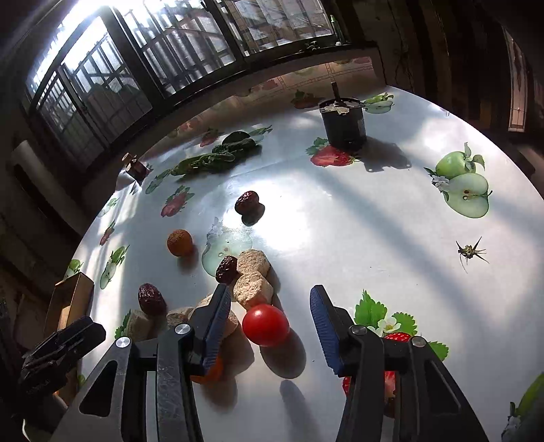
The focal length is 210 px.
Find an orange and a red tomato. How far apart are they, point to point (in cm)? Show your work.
Orange: at (180, 241), depth: about 22.0 cm
Red tomato: at (265, 324), depth: about 12.5 cm
Gap across the image: about 10.9 cm
Depth gap = 22.0 - 12.5 = 9.5 cm
Straight-line distance = sqrt(gap across the image^2 + depth gap^2) = sqrt(10.9^2 + 9.5^2) = 14.5 cm
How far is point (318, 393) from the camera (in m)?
0.104
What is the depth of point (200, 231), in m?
0.253
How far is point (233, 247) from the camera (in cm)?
21.5
